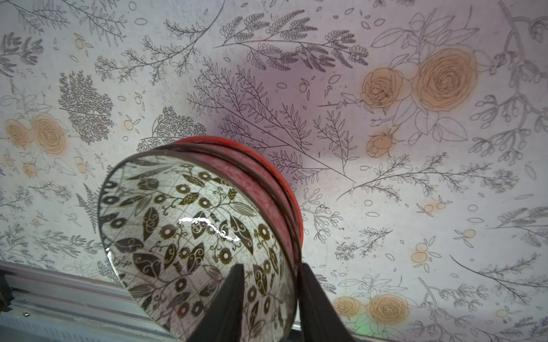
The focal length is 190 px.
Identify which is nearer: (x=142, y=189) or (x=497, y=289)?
(x=142, y=189)

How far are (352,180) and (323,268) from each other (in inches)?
3.61

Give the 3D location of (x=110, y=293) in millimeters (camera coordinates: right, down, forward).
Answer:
(-216, 160, 259)

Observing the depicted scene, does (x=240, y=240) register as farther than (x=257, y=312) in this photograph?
Yes

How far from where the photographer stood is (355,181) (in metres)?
0.164

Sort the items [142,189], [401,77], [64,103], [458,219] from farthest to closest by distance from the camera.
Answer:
[64,103], [458,219], [401,77], [142,189]

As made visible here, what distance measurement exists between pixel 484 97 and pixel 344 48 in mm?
102

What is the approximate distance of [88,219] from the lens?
0.745 ft

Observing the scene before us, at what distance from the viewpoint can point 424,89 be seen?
13.8cm

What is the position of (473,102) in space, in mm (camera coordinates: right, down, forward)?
(143, -42, 136)

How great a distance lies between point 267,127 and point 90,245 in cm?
26.5

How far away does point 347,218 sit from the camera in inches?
6.90

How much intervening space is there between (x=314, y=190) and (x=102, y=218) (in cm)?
14.9

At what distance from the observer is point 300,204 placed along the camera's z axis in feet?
0.590

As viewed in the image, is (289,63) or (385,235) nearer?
(289,63)

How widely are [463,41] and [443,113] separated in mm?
43

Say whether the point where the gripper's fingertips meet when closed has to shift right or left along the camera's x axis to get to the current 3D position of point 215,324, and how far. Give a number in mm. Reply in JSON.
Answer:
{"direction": "left", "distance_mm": 16}

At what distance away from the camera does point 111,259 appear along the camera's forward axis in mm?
117

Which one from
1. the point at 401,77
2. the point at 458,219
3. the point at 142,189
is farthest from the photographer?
the point at 458,219

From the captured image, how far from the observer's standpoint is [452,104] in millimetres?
138

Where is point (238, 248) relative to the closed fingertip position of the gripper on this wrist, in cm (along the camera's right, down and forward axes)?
(-2.4, 0.9, 5.3)

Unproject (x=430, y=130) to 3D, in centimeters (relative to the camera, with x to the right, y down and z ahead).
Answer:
(12.0, -2.5, 14.5)

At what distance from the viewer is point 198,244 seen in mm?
150

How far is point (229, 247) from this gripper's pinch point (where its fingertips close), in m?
0.064

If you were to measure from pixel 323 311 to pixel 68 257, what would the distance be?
1.141 ft

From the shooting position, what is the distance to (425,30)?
128 millimetres

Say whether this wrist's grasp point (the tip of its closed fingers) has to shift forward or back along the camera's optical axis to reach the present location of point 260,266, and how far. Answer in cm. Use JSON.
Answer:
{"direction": "forward", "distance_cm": 4.2}
